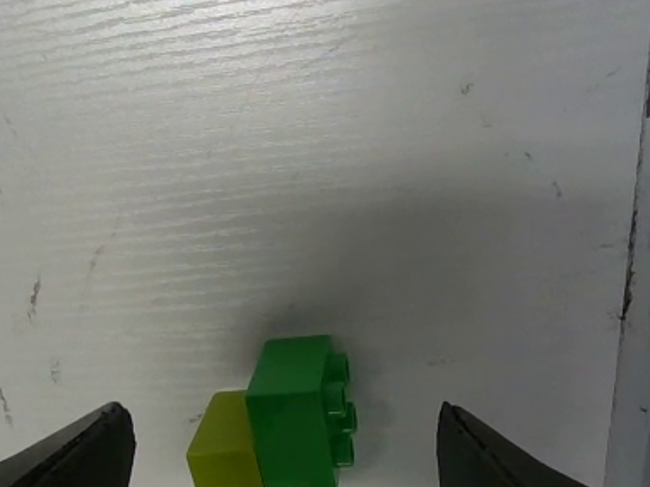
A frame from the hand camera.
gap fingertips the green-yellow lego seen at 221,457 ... 3.4 cm
